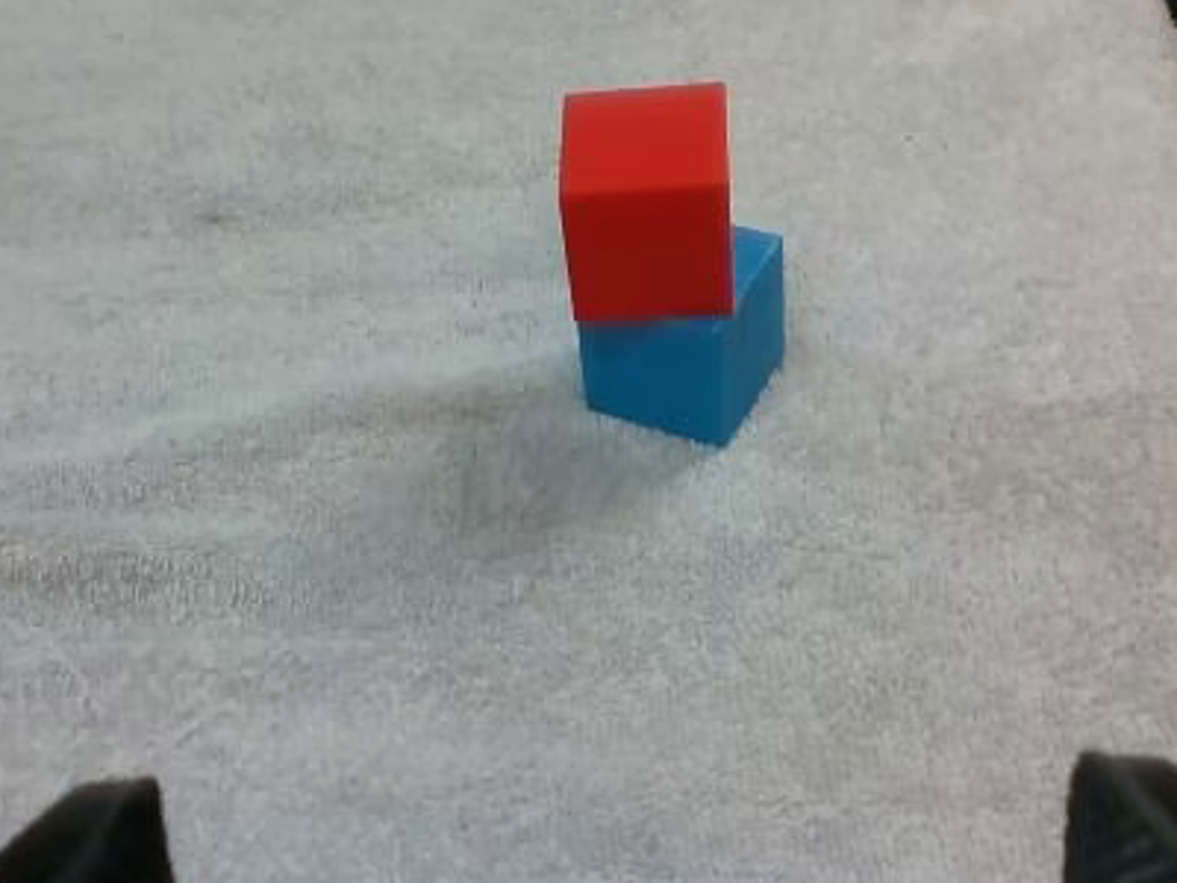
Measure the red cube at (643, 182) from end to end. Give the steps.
Actual span ~ 5.4 cm
Edge pixels: (640, 89), (649, 318)
Span in pixels = sqrt((649 - 640)**2 + (318 - 89)**2) = 229 px
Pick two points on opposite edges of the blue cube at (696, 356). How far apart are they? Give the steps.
Actual span ~ 5.3 cm
Edge pixels: (609, 414), (784, 299)
Span in pixels = sqrt((784 - 609)**2 + (414 - 299)**2) = 209 px
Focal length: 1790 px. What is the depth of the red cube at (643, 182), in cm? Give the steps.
Depth = focal length * actual span / span in pixels = 1790 * 5.4 / 229 = 42.2 cm
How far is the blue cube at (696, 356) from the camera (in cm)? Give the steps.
Depth = focal length * actual span / span in pixels = 1790 * 5.3 / 209 = 45.4 cm
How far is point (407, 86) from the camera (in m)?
0.574
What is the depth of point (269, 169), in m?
0.549
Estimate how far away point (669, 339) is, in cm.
43.3
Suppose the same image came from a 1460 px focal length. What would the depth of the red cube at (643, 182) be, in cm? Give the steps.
Depth = focal length * actual span / span in pixels = 1460 * 5.4 / 229 = 34.4 cm
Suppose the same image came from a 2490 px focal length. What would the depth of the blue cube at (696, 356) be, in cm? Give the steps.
Depth = focal length * actual span / span in pixels = 2490 * 5.3 / 209 = 63.1 cm
